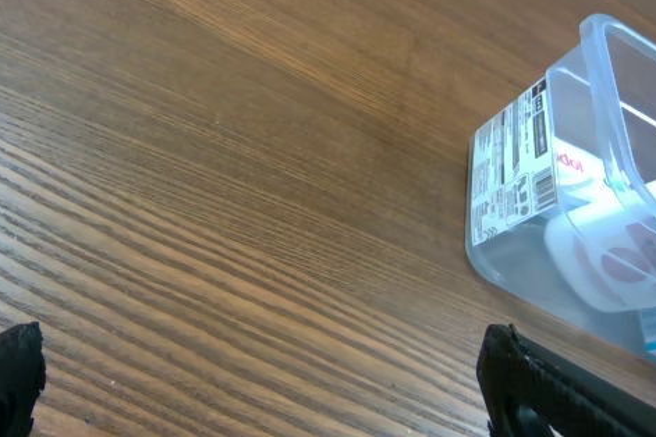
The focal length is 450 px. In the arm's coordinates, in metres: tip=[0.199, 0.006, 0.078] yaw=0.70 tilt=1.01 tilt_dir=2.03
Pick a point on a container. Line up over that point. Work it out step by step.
Container: pixel (587, 233)
Spot straight below the gripper: (172, 386)
Offset right in the image ≈ 0.166 m
Offset up in the image ≈ 0.063 m
Image right, in the arm's axes = (cos(yaw), sin(yaw)) = (cos(0.70), sin(0.70)) = (0.765, 0.644)
Image up, in the arm's axes = (-sin(yaw), cos(yaw)) = (-0.644, 0.765)
Move = offset right × image right + offset up × image up = 0.166 × (0.765, 0.644) + 0.063 × (-0.644, 0.765) = (0.086, 0.155) m
New position = tip + move = (0.199, 0.006) + (0.086, 0.155) = (0.285, 0.161) m
Length of the move = √(0.086² + 0.155²) = 0.177 m
Lined up before moving (within 0.02 m)? 0.177 ≥ 0.02, so no
